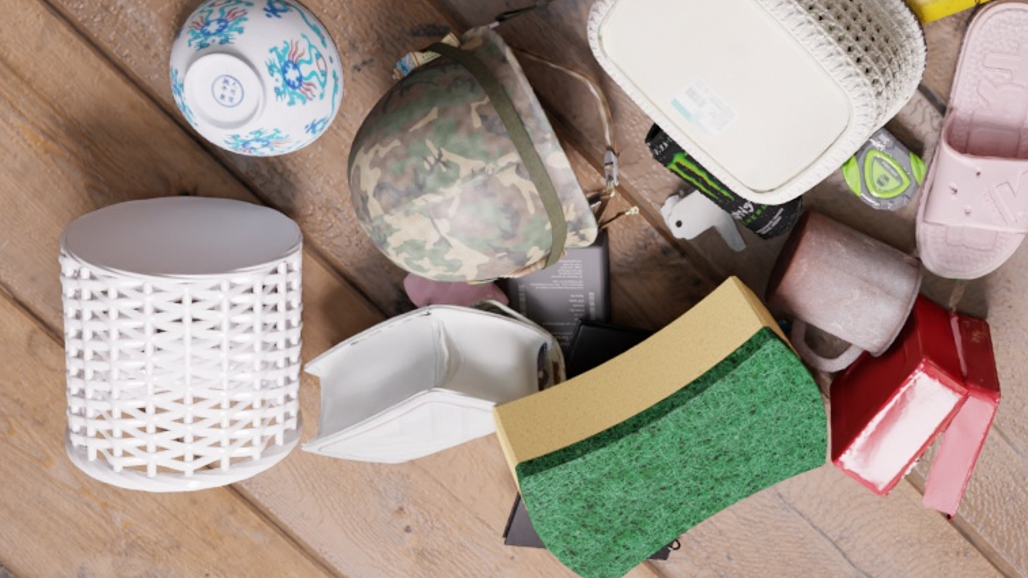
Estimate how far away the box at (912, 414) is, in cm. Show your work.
Edges: (952, 309), (879, 495)
Real size ≈ 16.5 cm
Size in the image = √((952 − 879)² + (495 − 309)²) = 200 px
Focal length ≈ 1250 px
Distance = focal length × real size ÷ size in the image = 1250 × 16.5 ÷ 200 = 103.1 cm
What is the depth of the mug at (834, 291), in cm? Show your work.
Edges: (873, 238), (810, 365)
Real size ≈ 11.9 cm
Size in the image = √((873 − 810)² + (365 − 238)²) = 142 px
Distance = focal length × real size ÷ size in the image = 1250 × 11.9 ÷ 142 = 104.8 cm
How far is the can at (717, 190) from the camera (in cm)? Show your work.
Edges: (646, 138), (800, 217)
Real size ≈ 14.2 cm
Size in the image = √((800 − 646)² + (217 − 138)²) = 173 px
Distance = focal length × real size ÷ size in the image = 1250 × 14.2 ÷ 173 = 102.6 cm
